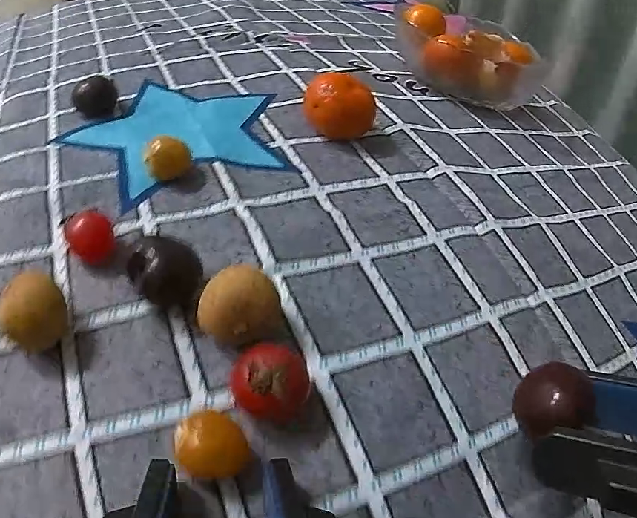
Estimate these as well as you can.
How far into the scene is the small yellow-orange tomato seen at <211, 444>, counting from the camera?
=> 10.7 centimeters
I'd like the distance from the camera to the small red tomato seen at <90, 235>.
=> 15.7 centimeters
State how much farther from the camera pixel <407, 113> is than the grey checked tablecloth seen at <437, 293>.
=> 10.6 centimeters
Please report the distance between the lens and the dark plum seen at <164, 270>.
=> 14.4 centimeters
From the camera's viewpoint, is pixel <434, 85> closer in than pixel <574, 255>?
=> Nope
